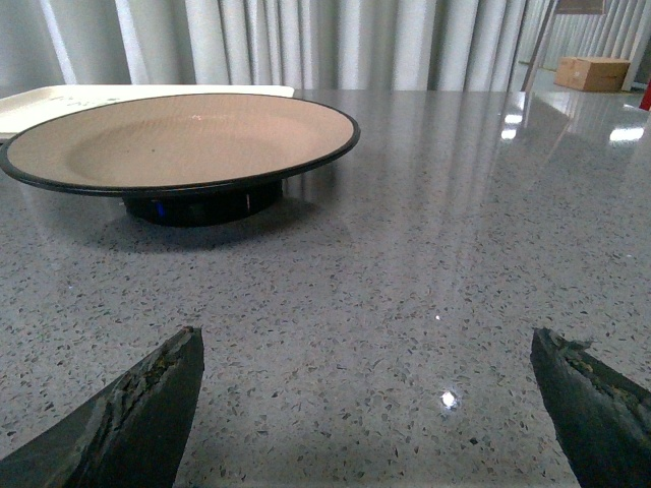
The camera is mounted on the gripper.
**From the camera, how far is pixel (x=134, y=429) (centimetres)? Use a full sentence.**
Pixel (x=134, y=429) has a depth from the camera of 7 cm.

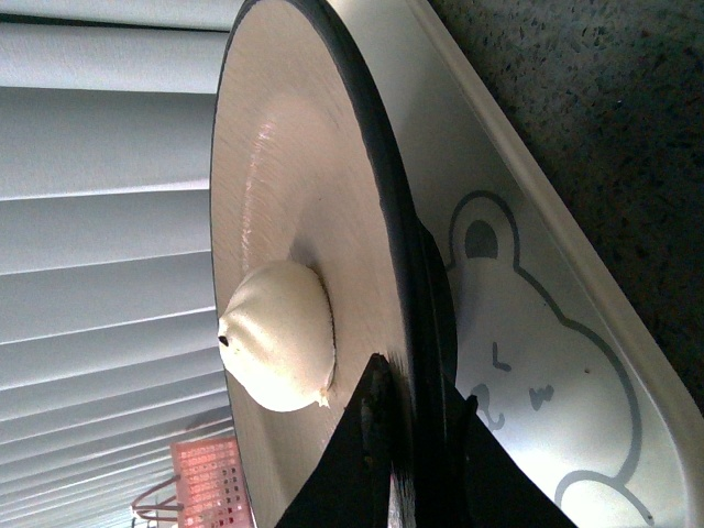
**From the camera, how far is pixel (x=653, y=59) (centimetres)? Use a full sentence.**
Pixel (x=653, y=59) has a depth from the camera of 9 cm.

